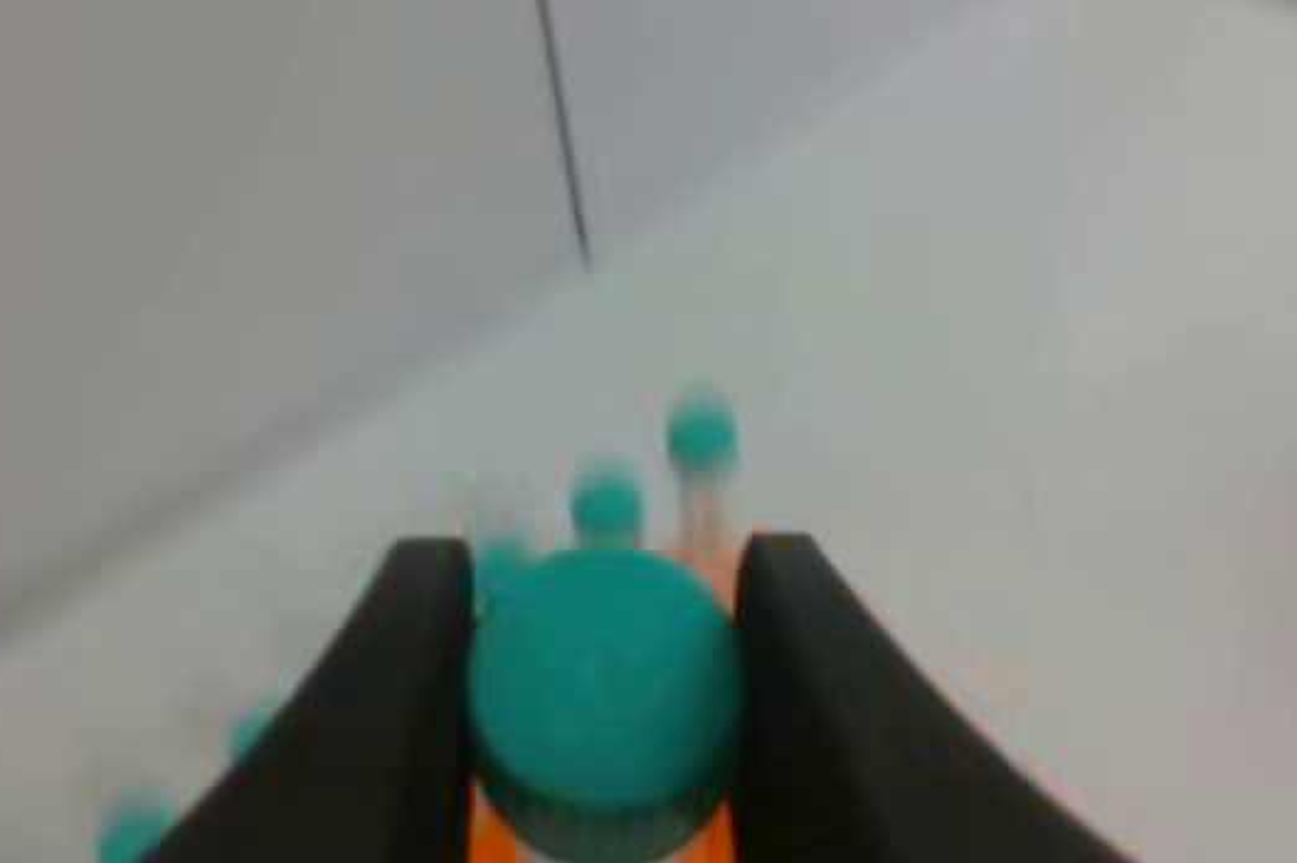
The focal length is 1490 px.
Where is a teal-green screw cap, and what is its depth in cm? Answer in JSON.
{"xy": [699, 432], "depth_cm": 61.6}
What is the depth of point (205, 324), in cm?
55.9
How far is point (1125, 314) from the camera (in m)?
0.644
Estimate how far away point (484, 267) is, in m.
0.636
